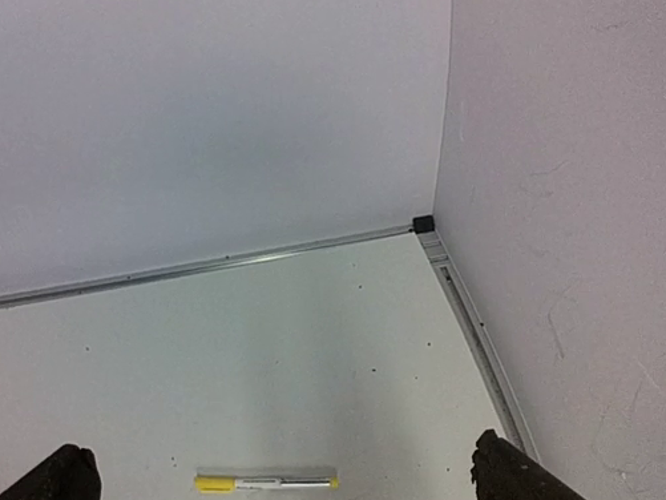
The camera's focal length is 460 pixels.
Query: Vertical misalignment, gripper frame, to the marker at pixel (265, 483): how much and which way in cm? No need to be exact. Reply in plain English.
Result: It's 31 cm down.
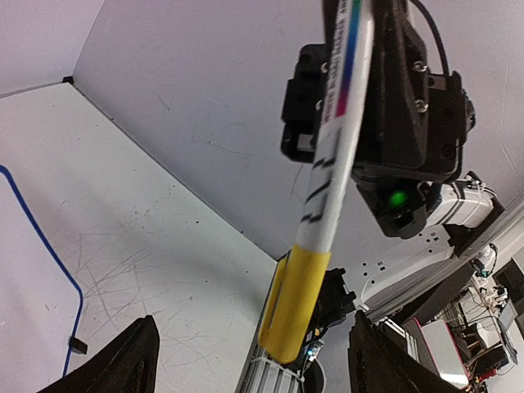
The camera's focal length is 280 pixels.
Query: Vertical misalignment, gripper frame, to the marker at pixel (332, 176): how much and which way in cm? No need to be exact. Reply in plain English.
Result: It's 6 cm up.
